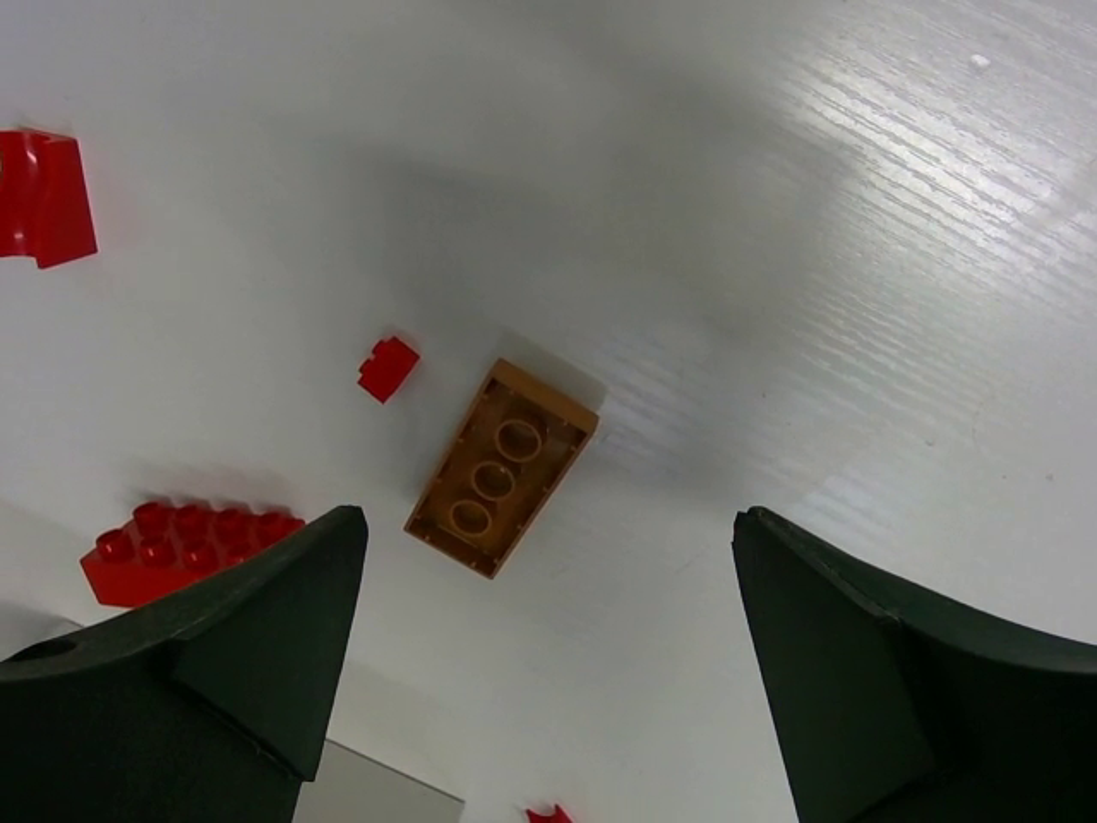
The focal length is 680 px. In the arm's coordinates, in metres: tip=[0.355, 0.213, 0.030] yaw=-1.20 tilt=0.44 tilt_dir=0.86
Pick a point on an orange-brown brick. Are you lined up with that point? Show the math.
Orange-brown brick: at (501, 465)
Going straight down, the gripper lands at: (578, 441)
Error right in the image ≈ -0.022 m
Error up in the image ≈ -0.010 m
Image right, in the arm's axes = (cos(yaw), sin(yaw)) = (cos(-1.20), sin(-1.20)) = (0.362, -0.932)
Image up, in the arm's axes = (-sin(yaw), cos(yaw)) = (0.932, 0.362)
Move = error right × image right + error up × image up = -0.022 × (0.362, -0.932) + (-0.010) × (0.932, 0.362) = (-0.017, 0.017) m
New position = tip + move = (0.355, 0.213) + (-0.017, 0.017) = (0.338, 0.230) m
Distance to move = √((-0.017)² + 0.017²) = 0.024 m
Lined up (within 0.02 m)? 0.024 ≥ 0.02, so no
